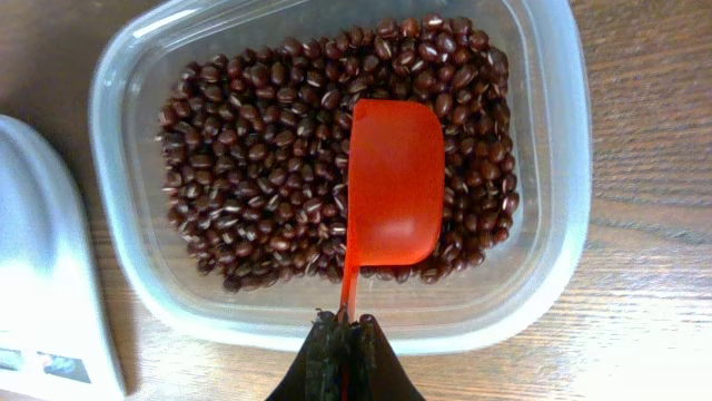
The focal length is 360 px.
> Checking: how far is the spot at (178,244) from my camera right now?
6.0 in
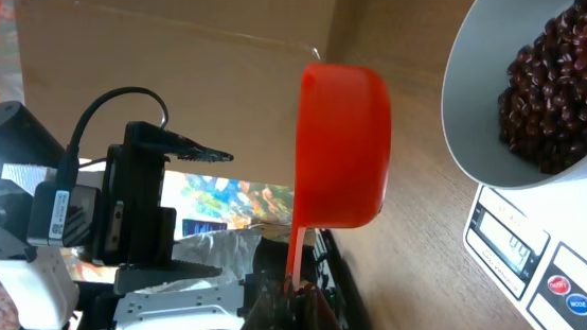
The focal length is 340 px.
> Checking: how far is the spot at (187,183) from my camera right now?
103.1 in
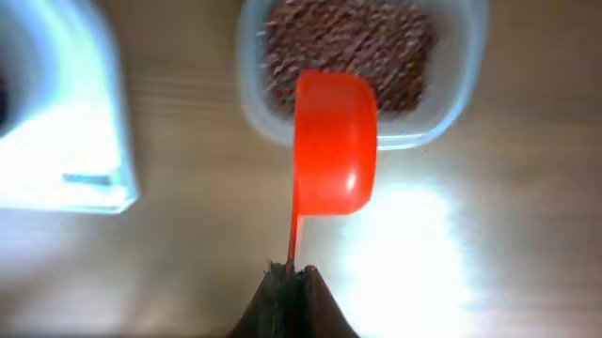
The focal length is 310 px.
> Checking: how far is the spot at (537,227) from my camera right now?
13.4 in
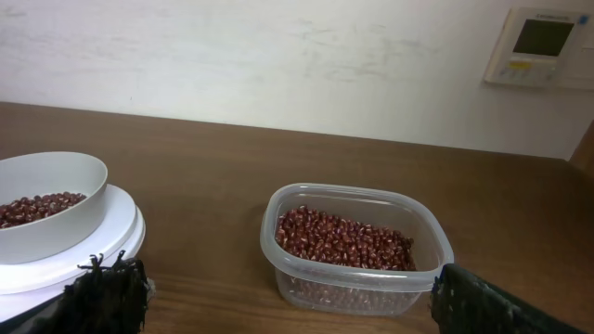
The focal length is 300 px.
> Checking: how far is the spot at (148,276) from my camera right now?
11.4 in
